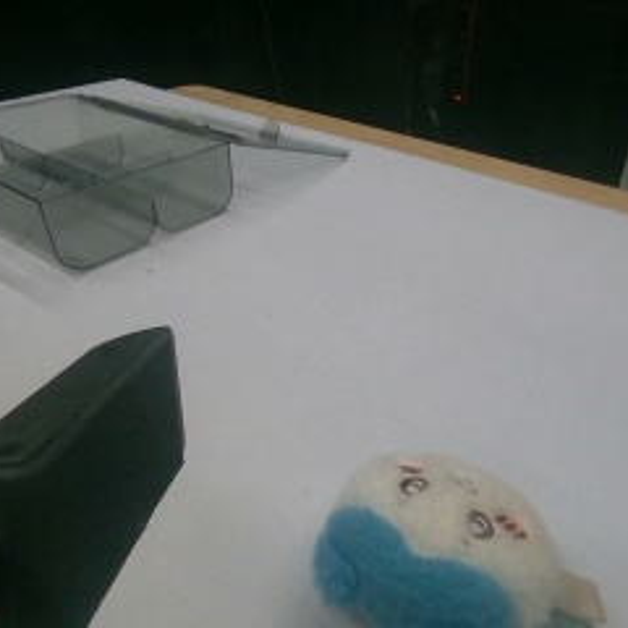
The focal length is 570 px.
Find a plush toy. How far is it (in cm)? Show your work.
Pixel: (433, 558)
Opposite edges: (317, 541), (550, 541)
Size in the image = 550 - 317 = 233 px
Physical size ≈ 6.2 cm
Depth = focal length * physical size / size in the image = 570 * 6.2 / 233 = 15.2 cm
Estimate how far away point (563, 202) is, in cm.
41.1
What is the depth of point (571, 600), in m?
0.16
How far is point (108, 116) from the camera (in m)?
0.42
